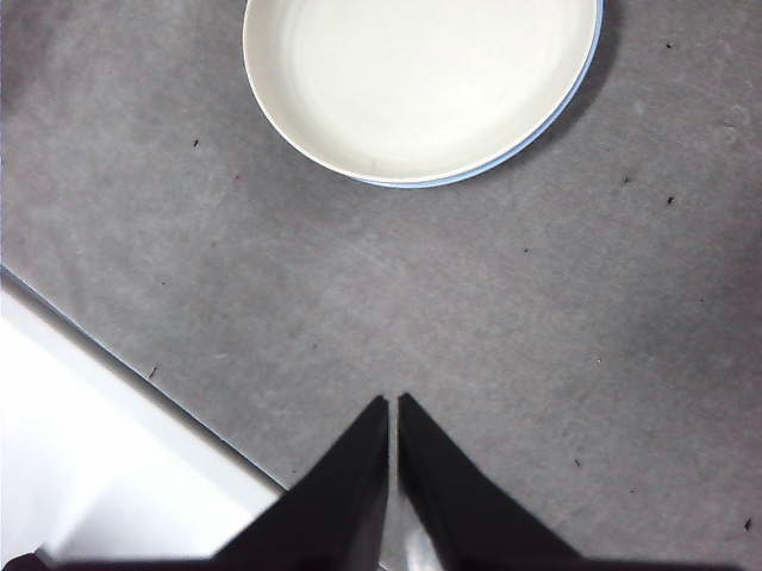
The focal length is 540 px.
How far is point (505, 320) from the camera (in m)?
0.302
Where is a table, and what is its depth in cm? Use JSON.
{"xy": [572, 333], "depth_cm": 29.2}
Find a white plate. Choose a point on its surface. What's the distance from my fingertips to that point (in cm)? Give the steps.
Where the fingertips would meet: at (394, 412), depth: about 12.3 cm
White plate: at (424, 83), depth: about 33.0 cm
Ahead = object depth - fingertip depth = 33.0 - 12.3 = 20.7 cm
Right of the fingertips: about 2.0 cm
Down from the fingertips: about -15.3 cm
Straight-line distance = sqrt(ahead^2 + right^2 + down^2) = sqrt(20.7^2 + 2.0^2 + (-15.3)^2) = 25.8 cm
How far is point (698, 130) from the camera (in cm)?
28.9
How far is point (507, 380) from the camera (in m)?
0.298
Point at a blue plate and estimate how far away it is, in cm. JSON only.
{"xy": [476, 89], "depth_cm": 31.9}
